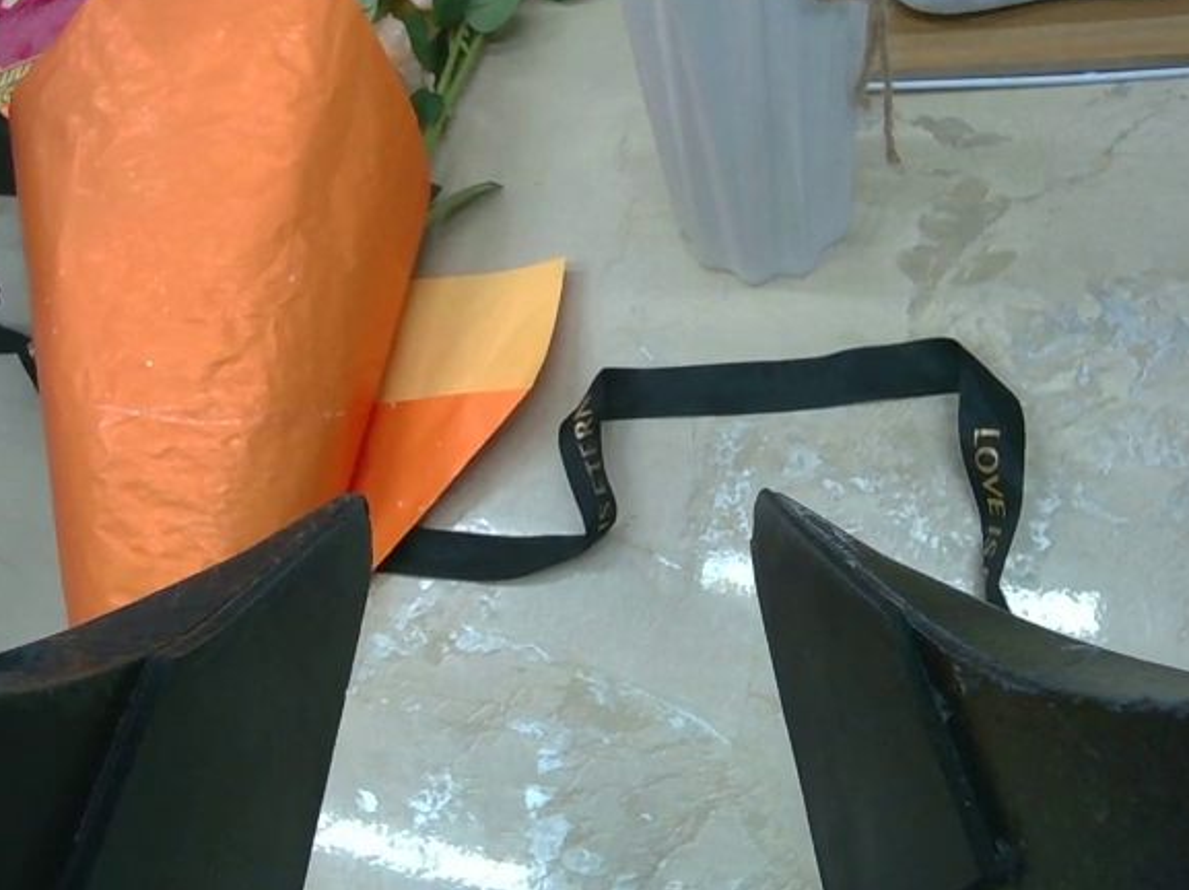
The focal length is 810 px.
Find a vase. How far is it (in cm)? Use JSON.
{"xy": [749, 64], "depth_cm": 24.7}
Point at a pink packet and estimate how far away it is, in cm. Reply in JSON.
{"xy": [36, 7], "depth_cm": 54.3}
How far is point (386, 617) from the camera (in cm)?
37.8
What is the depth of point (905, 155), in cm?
38.1
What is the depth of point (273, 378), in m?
0.35
